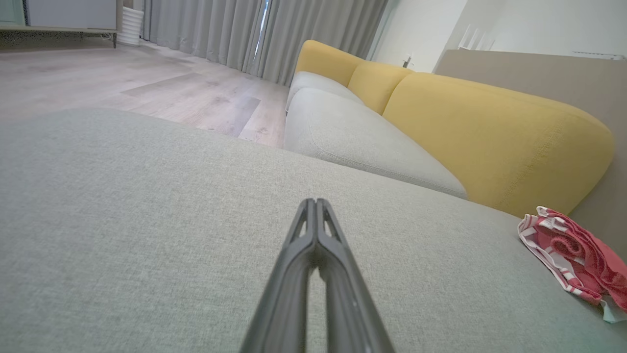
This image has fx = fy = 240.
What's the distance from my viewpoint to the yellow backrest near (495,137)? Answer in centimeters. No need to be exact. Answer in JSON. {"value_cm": 77}
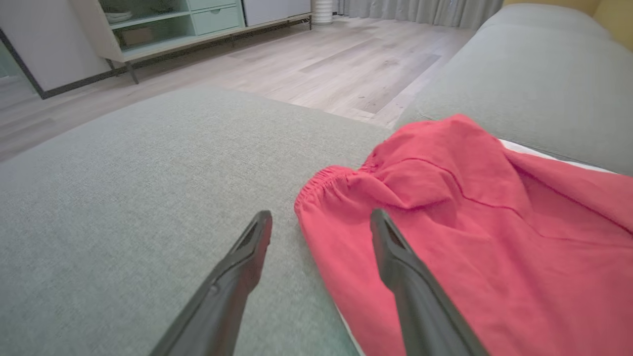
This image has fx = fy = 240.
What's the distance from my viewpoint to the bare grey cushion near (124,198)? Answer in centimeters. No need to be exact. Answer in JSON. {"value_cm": 23}
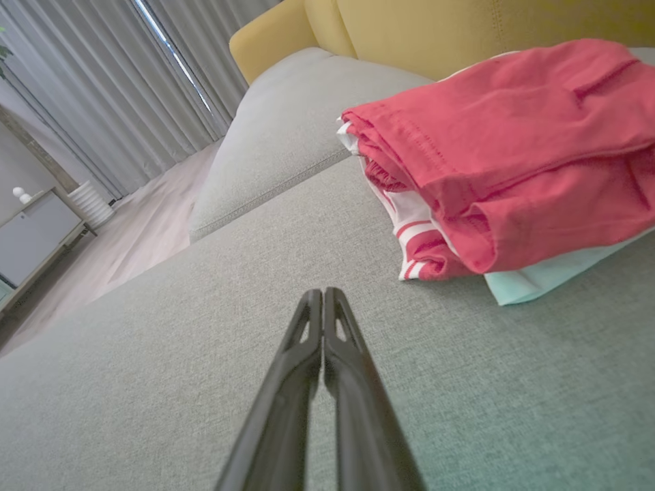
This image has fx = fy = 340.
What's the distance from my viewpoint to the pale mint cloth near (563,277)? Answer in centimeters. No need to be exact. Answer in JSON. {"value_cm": 16}
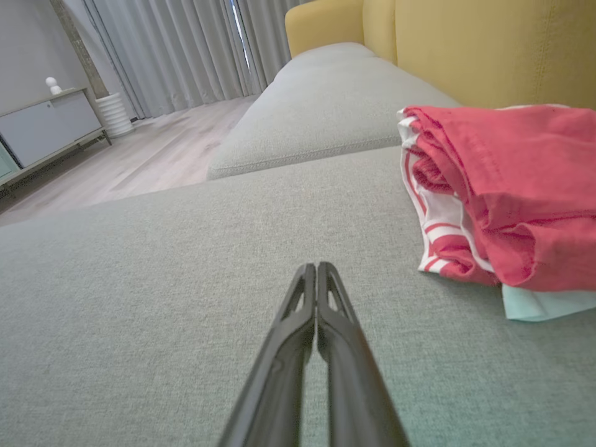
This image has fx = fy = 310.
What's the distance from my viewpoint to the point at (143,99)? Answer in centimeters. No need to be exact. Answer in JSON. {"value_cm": 370}
